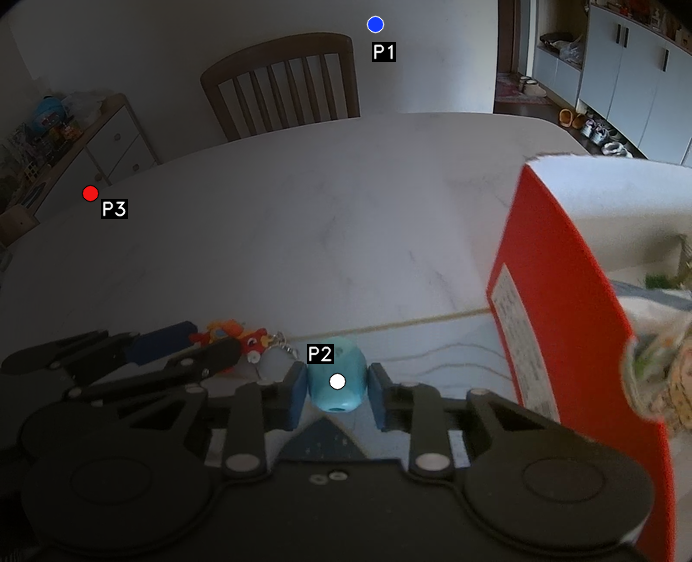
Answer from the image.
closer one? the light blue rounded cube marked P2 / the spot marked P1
the light blue rounded cube marked P2
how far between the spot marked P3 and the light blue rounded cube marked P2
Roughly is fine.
about 89 centimetres
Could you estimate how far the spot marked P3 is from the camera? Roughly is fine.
about 64 centimetres
